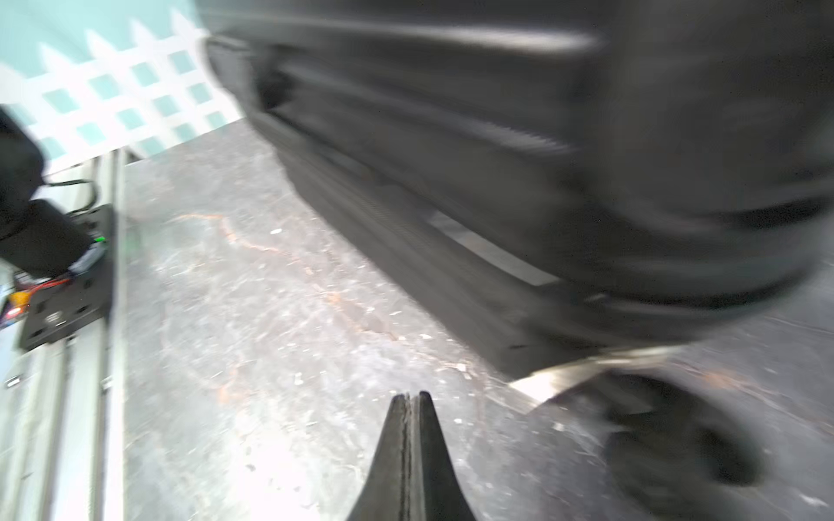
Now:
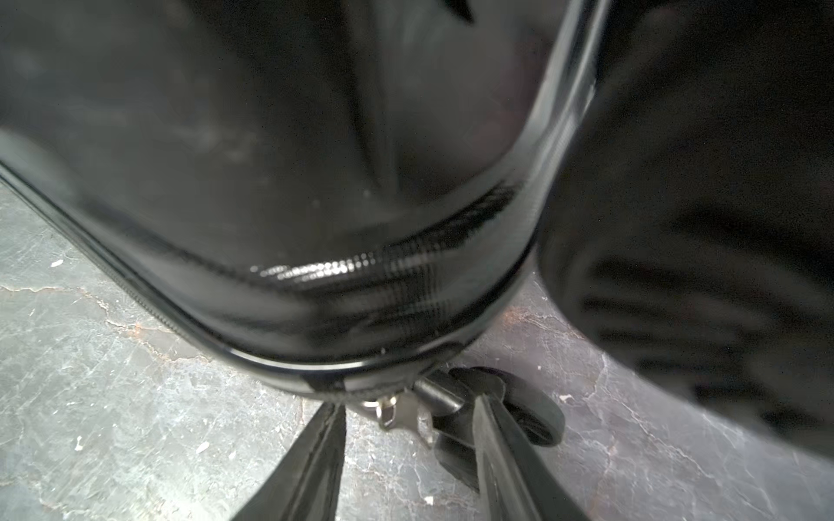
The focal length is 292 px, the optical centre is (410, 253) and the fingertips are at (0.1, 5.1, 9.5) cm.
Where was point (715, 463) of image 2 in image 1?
out of view
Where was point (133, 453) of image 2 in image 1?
[337, 400]
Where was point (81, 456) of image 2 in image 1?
[301, 389]
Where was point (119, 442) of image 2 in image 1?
[327, 387]
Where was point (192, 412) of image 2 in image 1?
[382, 381]
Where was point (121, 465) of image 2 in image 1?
[329, 407]
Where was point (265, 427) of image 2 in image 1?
[445, 415]
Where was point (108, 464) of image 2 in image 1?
[320, 403]
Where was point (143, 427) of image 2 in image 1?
[344, 381]
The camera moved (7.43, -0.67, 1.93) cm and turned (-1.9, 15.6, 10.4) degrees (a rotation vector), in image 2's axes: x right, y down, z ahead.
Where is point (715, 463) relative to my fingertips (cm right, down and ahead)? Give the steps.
Same point in image 1: out of view, so can't triangulate
Depth ~ 15.6 cm
Right of the camera ~ 16.3 cm
Down from the camera ~ 10.5 cm
Offset = (right, down, depth) - fingertips = (16.3, 10.5, 15.6) - (0.1, 5.1, 9.5) = (16.2, 5.4, 6.1) cm
Between the fingers? no
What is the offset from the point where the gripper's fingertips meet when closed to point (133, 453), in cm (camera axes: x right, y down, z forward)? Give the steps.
Same point in image 1: (337, 400)
Lens distortion: small
With the camera's turn undone = (337, 400) rotated by (1.9, -15.6, -10.4) degrees = (278, 421)
Parallax in x = 278 - 133 = 145 px
Pixels from centre = 278 - 410 = -132 px
Depth = (focal length * move right - pixels from centre * move ahead) / parallax = (292 * 7.43 - (-132) * 1.93) / 145 = (2169.56 - (-254.76)) / 145 = 2424.32 / 145 = 16.7 cm
Right of the camera ~ -15.9 cm
Down from the camera ~ 10.7 cm
Offset = (right, down, depth) - fingertips = (-15.9, 10.7, 16.7) - (0.1, 5.1, 9.5) = (-16.0, 5.6, 7.2) cm
Between the fingers? no
